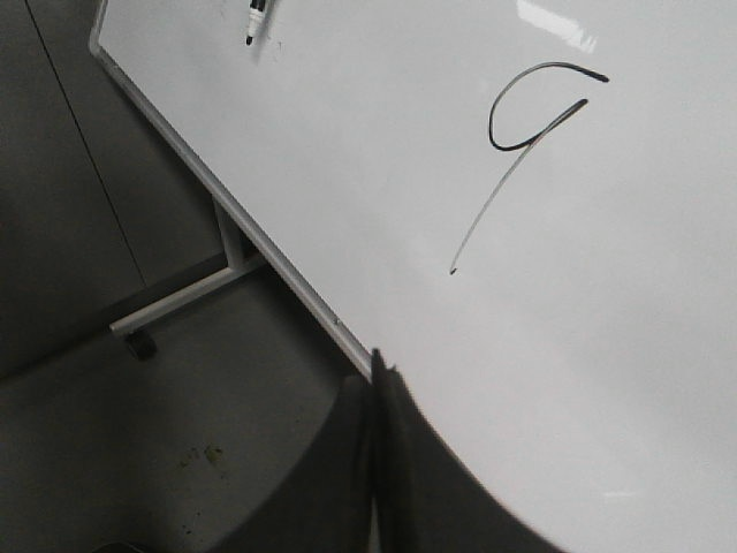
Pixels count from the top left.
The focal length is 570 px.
Question: depth of the point at (x=85, y=387)
Round it. Say it as you would aloud.
Answer: one hundred twenty-four centimetres

Question: depth of the point at (x=514, y=247)
Round it. Say it as you would aloud.
Answer: thirty-seven centimetres

Question: depth of the point at (x=24, y=136)
Round it. Say it as you would aloud.
Answer: eighty-seven centimetres

Question: depth of the point at (x=408, y=209)
Round it. Say it as you would aloud.
Answer: forty-three centimetres

